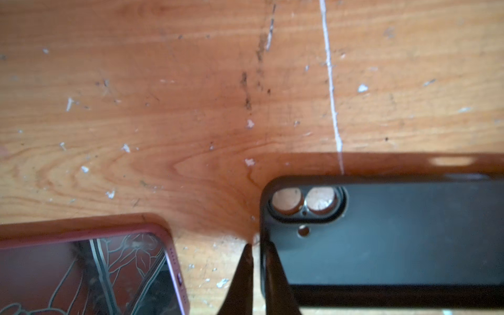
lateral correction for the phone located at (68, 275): left by 0.11m
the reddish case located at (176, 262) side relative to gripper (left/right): left
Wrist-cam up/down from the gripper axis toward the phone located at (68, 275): down
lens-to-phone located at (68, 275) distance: 0.10m
